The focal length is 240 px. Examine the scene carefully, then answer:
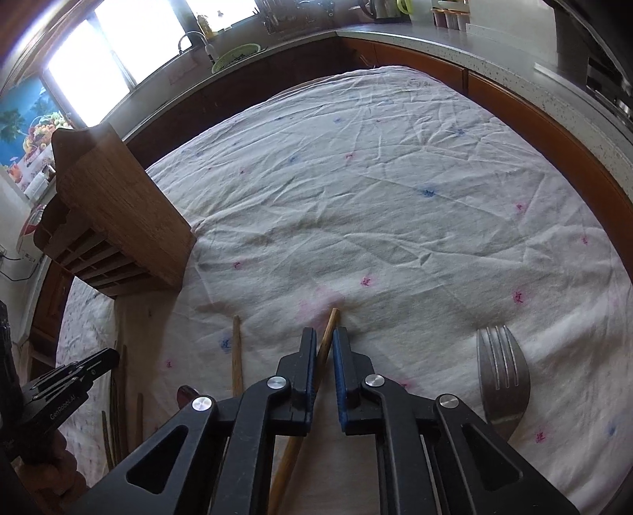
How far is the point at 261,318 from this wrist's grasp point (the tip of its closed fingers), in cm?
4.5

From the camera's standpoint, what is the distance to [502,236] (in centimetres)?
12.5

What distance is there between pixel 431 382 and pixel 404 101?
0.303 meters

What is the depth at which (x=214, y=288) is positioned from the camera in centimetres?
17.3

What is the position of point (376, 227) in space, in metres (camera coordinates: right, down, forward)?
(0.036, -0.030, 0.158)

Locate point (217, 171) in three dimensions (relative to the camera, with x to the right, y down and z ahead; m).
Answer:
(-0.130, -0.125, 0.266)

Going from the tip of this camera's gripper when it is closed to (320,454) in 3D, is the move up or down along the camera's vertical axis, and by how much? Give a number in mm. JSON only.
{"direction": "down", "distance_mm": 57}

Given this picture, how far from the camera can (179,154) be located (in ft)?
1.160

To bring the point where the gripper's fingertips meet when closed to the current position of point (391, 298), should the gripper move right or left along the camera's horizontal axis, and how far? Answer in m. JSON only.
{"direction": "right", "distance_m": 0.038}

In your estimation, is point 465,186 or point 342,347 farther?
point 465,186

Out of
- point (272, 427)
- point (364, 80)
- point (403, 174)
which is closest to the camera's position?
point (272, 427)

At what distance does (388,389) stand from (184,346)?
151 mm

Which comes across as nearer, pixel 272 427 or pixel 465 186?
pixel 272 427

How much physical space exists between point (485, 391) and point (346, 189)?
0.166m

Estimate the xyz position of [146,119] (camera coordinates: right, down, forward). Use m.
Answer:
(-0.984, -0.856, 0.901)

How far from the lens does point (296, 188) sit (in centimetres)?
20.0

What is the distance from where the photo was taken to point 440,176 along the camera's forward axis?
163 millimetres

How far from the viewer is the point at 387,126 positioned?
0.706ft

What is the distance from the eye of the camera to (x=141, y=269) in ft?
0.509

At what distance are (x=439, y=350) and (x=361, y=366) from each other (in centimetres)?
4.9

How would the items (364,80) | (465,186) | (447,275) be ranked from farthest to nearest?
(364,80)
(465,186)
(447,275)

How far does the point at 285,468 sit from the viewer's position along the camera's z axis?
0.093 metres

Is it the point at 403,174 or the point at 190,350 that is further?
the point at 403,174

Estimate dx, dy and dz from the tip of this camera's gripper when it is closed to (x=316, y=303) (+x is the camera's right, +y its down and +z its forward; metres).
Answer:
(-0.004, -0.018, 0.014)

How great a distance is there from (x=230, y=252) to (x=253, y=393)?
0.139 metres

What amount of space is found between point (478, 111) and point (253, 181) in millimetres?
274

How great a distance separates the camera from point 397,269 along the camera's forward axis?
0.139 m
